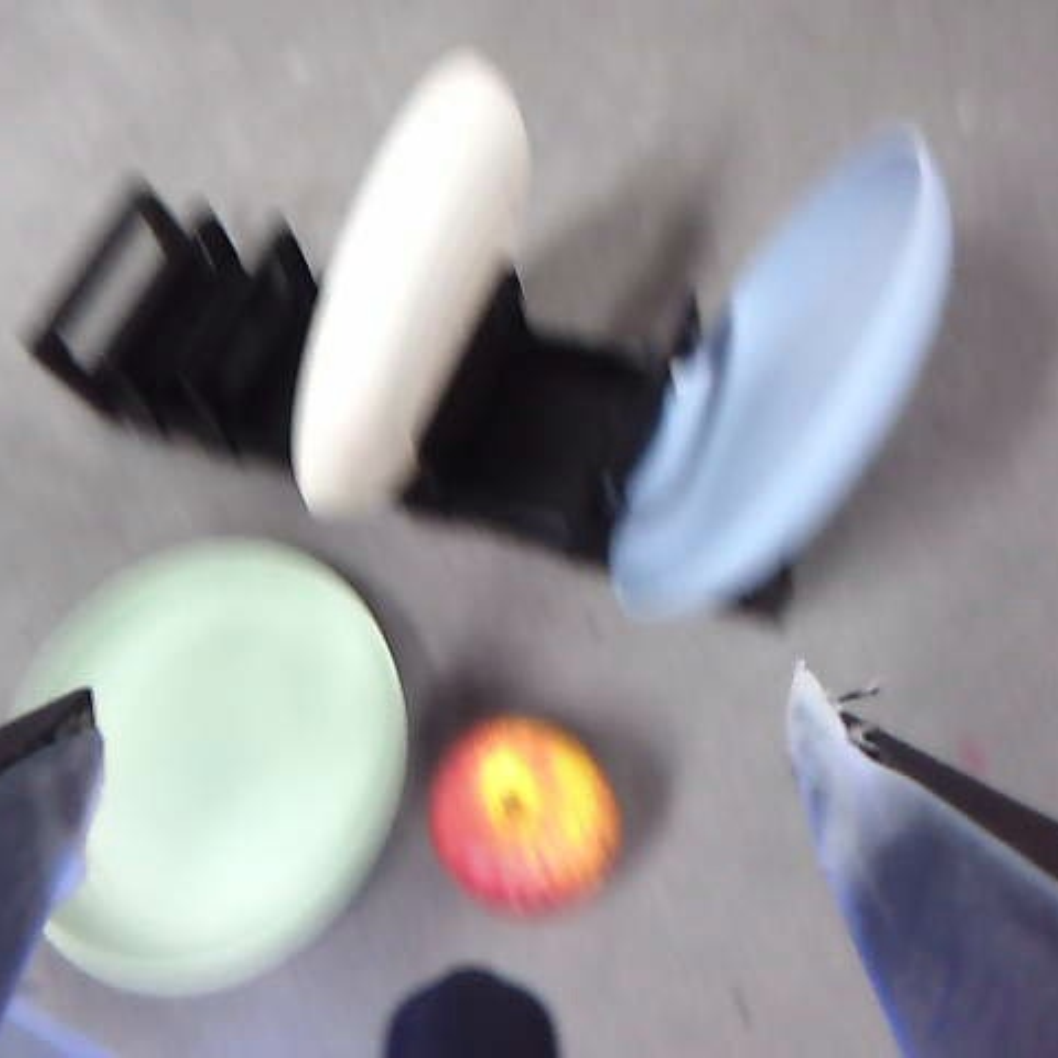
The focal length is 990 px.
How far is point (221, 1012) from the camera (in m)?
0.428
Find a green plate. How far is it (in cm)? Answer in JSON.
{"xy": [234, 662], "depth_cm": 49.6}
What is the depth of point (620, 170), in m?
0.564
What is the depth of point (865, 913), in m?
0.111
